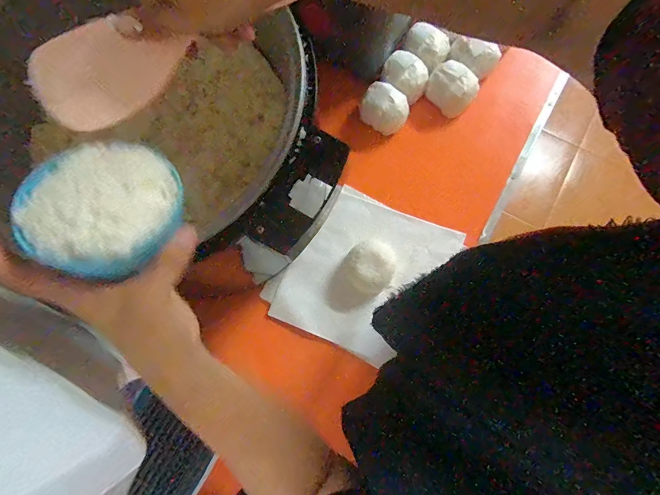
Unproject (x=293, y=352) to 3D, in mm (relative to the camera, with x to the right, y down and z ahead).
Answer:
(-61, 175, 600)

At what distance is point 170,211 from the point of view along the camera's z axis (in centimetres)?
22.0

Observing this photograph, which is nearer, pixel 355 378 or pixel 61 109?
pixel 61 109

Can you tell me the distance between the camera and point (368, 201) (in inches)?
25.41

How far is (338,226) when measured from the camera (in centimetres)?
64.7

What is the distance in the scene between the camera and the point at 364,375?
0.589 meters

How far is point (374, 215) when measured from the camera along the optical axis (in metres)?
0.644

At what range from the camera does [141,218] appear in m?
0.210

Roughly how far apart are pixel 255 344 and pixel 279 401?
0.097 meters

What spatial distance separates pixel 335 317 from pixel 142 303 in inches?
16.30

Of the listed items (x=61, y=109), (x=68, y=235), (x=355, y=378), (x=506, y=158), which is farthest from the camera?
(x=506, y=158)

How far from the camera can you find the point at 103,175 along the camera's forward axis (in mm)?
217

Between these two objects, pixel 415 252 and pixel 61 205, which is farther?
pixel 415 252

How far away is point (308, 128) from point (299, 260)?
319 millimetres

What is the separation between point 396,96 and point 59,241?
57.2cm

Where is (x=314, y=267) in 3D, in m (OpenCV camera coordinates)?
(-0.028, 0.035, 0.628)

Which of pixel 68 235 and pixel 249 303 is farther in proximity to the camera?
pixel 249 303

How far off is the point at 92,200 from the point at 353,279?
44.6 centimetres

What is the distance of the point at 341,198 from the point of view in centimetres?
64.9

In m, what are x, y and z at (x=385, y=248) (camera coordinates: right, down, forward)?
(0.093, 0.003, 0.603)

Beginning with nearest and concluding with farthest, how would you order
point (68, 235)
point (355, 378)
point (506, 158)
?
point (68, 235)
point (355, 378)
point (506, 158)

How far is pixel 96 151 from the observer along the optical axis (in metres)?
0.229
